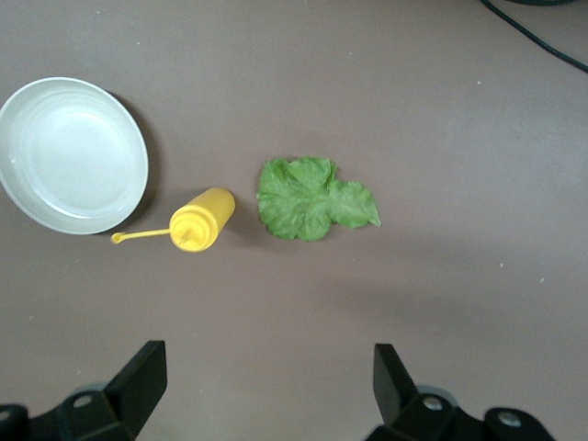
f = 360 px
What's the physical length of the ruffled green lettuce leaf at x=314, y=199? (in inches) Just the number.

6

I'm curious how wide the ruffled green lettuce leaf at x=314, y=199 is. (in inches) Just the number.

4

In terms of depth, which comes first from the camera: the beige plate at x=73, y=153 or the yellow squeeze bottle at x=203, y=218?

yellow squeeze bottle

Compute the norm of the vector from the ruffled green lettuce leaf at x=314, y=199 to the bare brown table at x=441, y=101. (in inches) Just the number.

8

